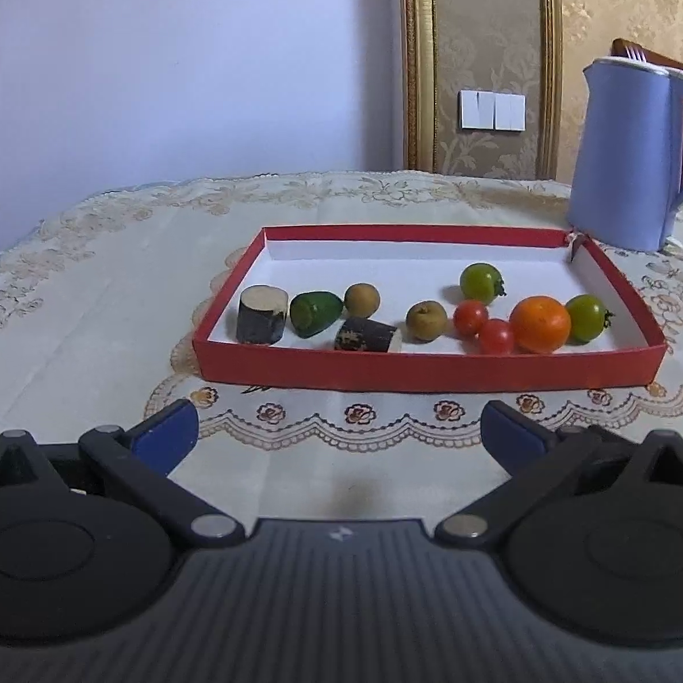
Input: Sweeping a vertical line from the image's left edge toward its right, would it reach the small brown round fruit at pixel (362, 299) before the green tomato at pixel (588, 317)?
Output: yes
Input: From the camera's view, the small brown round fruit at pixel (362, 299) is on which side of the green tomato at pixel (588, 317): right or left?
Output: left
